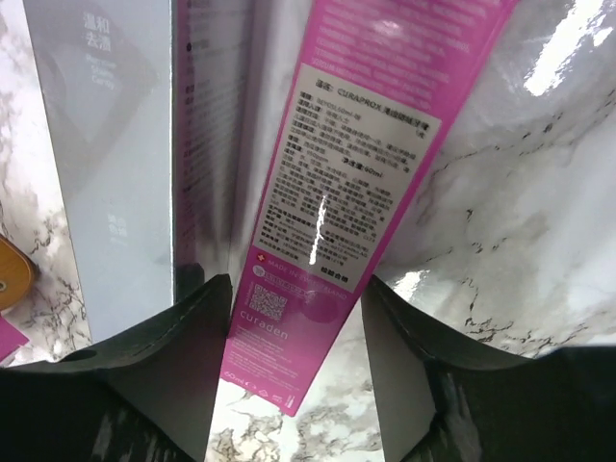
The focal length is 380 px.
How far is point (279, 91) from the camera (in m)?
0.12
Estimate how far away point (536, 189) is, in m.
0.12
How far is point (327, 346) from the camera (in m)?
0.12
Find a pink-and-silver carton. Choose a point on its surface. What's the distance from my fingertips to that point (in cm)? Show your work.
Where the fingertips would meet: at (295, 283), depth ≈ 14.9 cm
Pink-and-silver carton: at (388, 69), depth ≈ 8.1 cm
Ahead = object depth - fingertip depth = 8.1 - 14.9 = -6.8 cm
Right of the fingertips ≈ 2.3 cm
Down from the fingertips ≈ -5.5 cm
Distance = √(ahead² + right² + down²) = √((-6.8)² + 2.3² + (-5.5)²) = 9.0 cm
